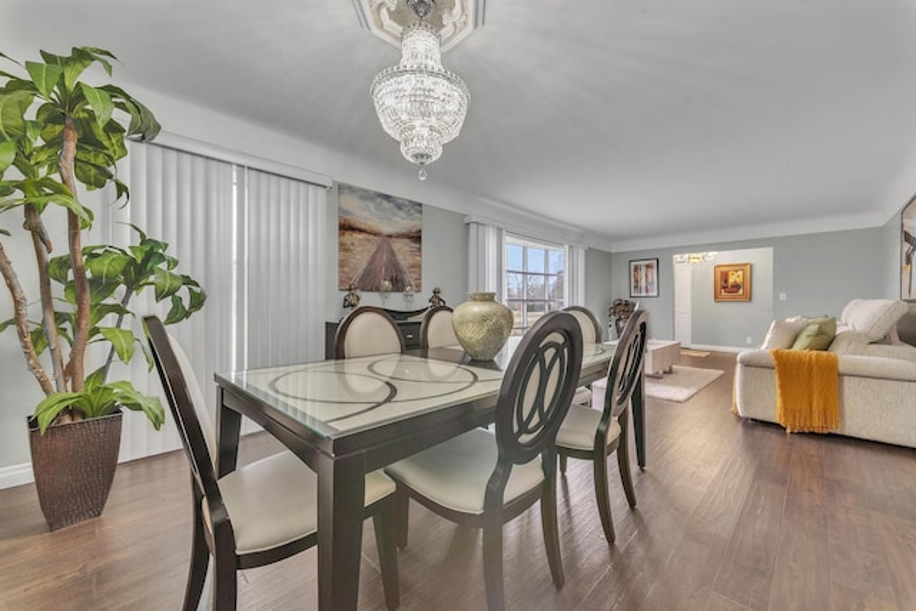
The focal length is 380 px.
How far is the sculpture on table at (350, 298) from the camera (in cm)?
344.9
